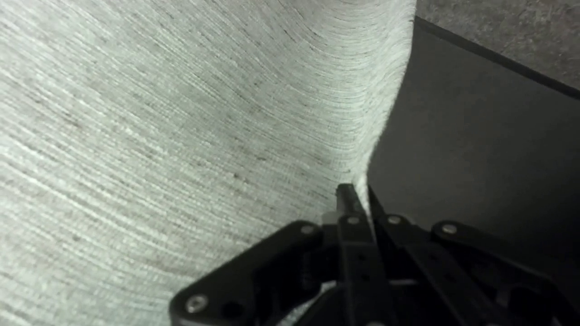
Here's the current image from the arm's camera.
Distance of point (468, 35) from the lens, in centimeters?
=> About 131.6 centimeters
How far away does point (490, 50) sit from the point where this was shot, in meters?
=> About 1.328 meters
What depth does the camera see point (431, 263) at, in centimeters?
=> About 9.5 centimeters
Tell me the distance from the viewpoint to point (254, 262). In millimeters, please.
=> About 102 millimeters
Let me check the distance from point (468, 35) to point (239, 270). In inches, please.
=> About 59.6 inches
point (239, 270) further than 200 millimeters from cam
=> No
